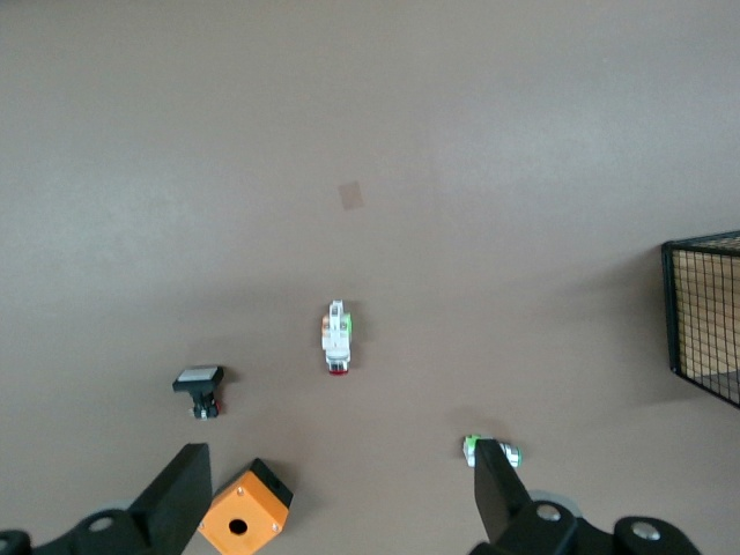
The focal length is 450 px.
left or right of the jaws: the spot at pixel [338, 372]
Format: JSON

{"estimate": "left"}

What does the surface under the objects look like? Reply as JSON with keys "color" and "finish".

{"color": "greyish beige", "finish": "smooth, slightly shiny"}

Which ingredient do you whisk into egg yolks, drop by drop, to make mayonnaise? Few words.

Oil

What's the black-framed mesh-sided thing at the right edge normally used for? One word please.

Storage

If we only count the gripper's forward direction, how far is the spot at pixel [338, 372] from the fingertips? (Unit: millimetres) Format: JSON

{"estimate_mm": 346}

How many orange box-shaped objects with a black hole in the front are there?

There is one.

